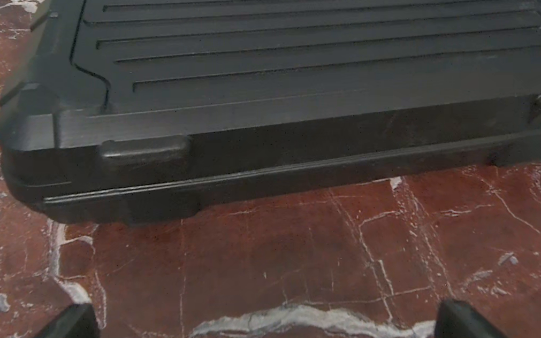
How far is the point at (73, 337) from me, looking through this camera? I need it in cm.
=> The point at (73, 337) sits about 9.0 cm away.
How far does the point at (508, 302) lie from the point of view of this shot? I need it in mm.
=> 207 mm, roughly.
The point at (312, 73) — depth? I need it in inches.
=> Estimated at 7.3 in.
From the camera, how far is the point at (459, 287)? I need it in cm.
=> Roughly 21.0 cm.
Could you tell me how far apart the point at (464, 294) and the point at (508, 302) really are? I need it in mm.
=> It comes to 23 mm.
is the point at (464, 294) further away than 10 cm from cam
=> Yes
